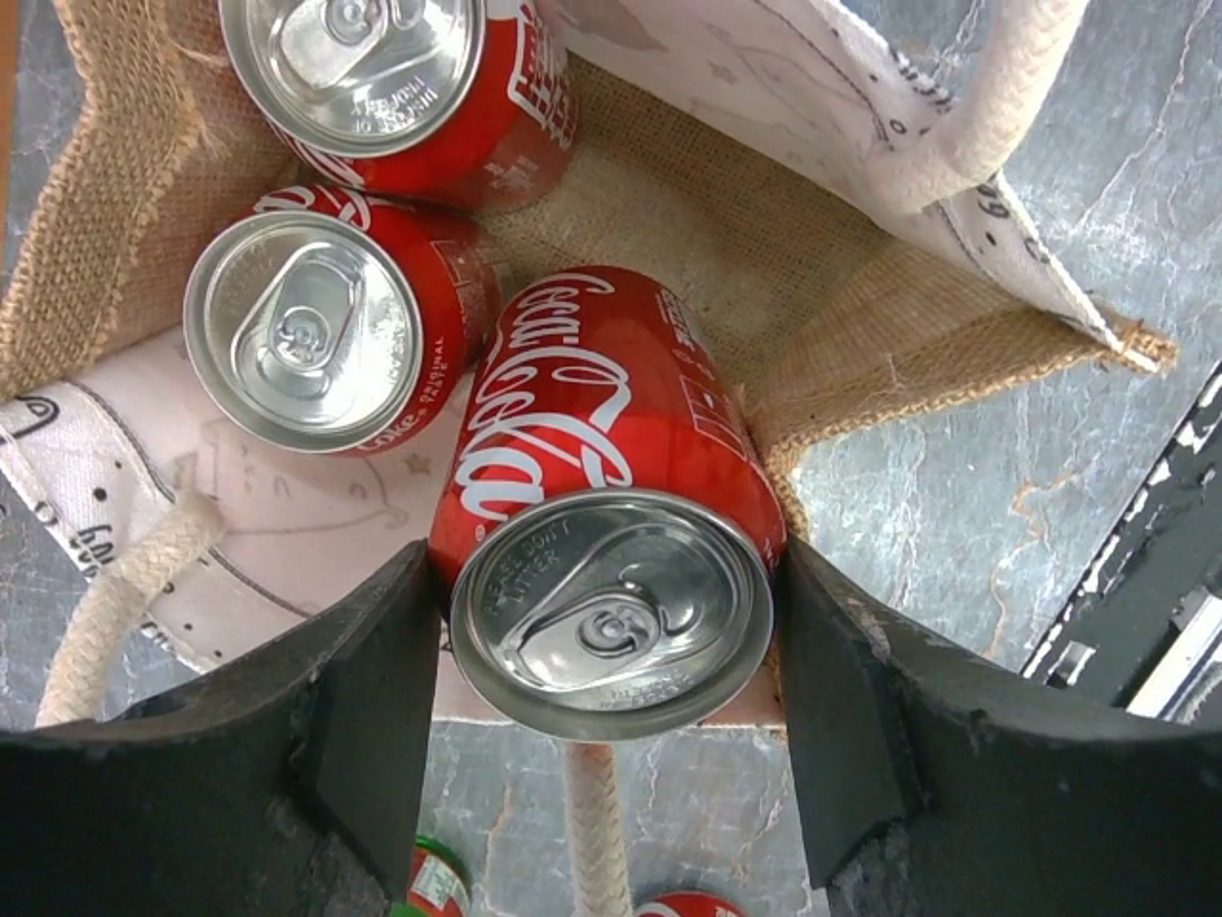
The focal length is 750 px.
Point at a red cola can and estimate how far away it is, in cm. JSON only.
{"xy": [608, 535], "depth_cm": 11.5}
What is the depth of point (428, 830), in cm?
35.7
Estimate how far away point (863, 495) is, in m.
0.291
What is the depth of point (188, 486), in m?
0.176
